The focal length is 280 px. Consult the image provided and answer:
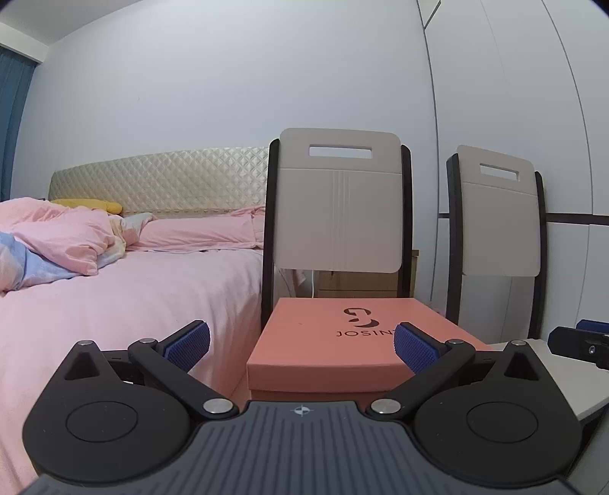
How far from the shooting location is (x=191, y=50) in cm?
145.6

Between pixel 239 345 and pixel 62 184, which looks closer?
pixel 239 345

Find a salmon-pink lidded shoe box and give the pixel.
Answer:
[342, 342]

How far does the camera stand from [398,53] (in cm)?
141.3

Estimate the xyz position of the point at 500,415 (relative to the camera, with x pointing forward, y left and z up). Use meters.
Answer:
(0.047, -0.047, -0.038)

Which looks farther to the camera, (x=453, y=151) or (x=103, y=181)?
(x=103, y=181)

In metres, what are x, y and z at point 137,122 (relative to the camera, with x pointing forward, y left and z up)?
(1.502, 1.071, 0.870)

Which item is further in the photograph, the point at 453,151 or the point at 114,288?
the point at 453,151

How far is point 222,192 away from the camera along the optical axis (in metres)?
1.441

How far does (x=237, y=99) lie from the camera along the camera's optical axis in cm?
148.2

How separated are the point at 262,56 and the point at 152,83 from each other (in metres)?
0.764

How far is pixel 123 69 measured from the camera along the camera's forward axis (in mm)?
1469

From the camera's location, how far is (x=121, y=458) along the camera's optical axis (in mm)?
36

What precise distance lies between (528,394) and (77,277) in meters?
0.718

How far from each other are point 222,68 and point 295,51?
47.1cm

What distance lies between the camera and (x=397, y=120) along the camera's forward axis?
1466 mm

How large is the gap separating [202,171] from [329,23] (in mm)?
1293

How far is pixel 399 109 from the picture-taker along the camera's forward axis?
1.458m
